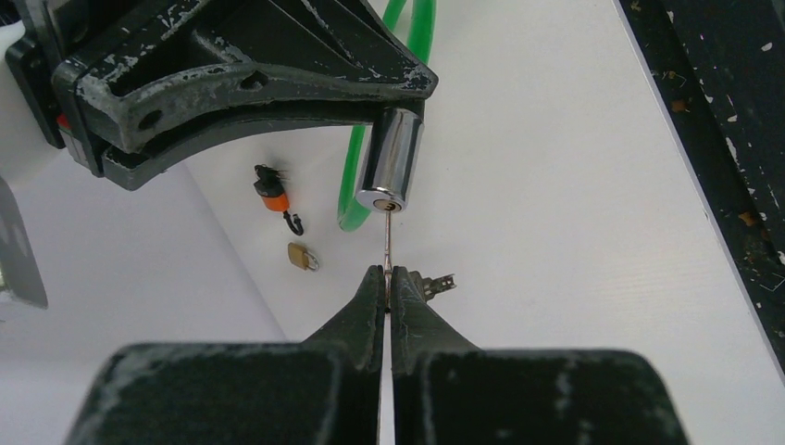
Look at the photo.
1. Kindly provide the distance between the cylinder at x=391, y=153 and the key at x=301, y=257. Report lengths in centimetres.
Looks like 46.2 centimetres.
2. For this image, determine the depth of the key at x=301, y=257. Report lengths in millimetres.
Looks like 591 millimetres.
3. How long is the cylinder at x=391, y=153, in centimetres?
That's around 4.3 centimetres.
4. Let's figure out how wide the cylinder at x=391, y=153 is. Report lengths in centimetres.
Probably around 2.0 centimetres.
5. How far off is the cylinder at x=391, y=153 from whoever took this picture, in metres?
Close to 0.157 metres.
